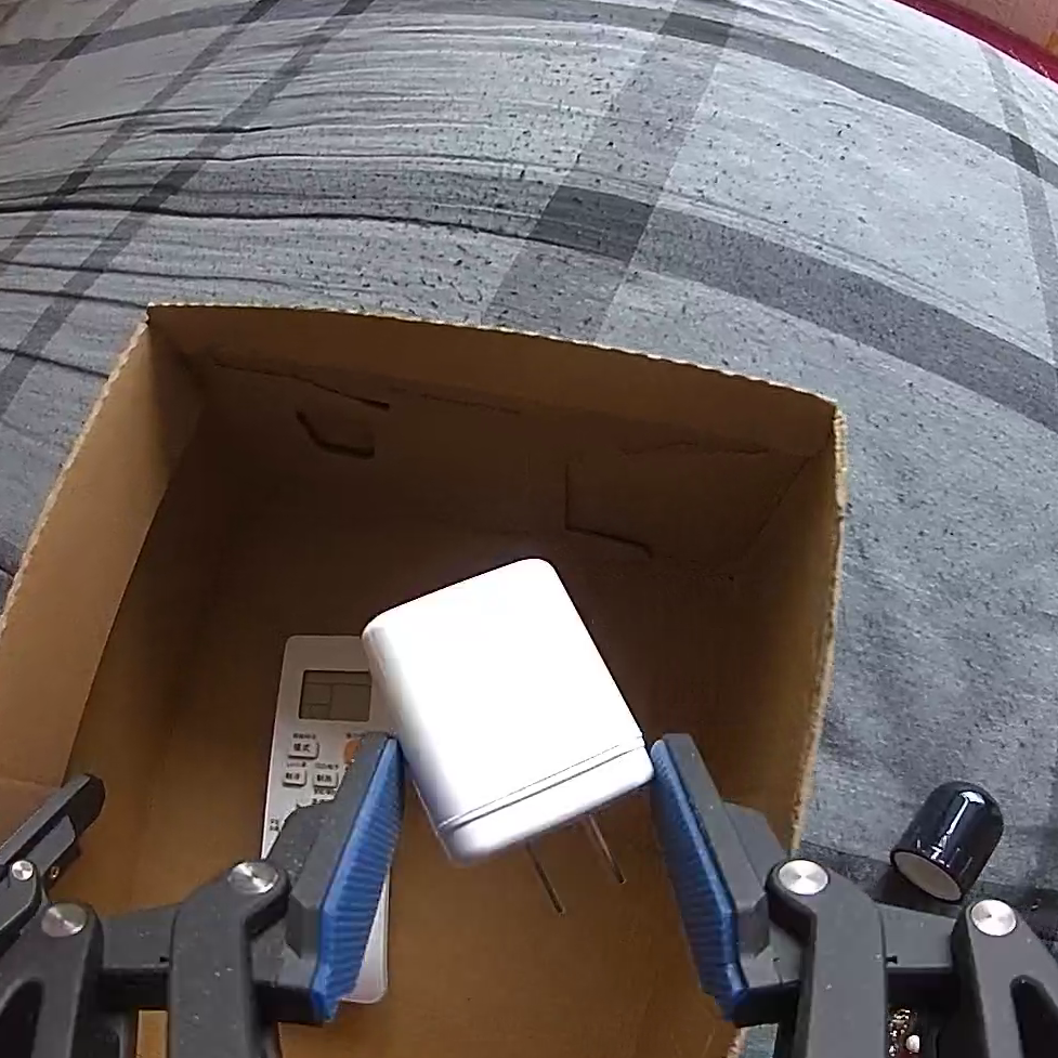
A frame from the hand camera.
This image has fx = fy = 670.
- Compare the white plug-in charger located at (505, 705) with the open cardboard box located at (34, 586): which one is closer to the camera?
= white plug-in charger
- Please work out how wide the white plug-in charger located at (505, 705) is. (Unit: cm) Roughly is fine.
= 4
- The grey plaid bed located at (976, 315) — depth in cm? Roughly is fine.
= 31
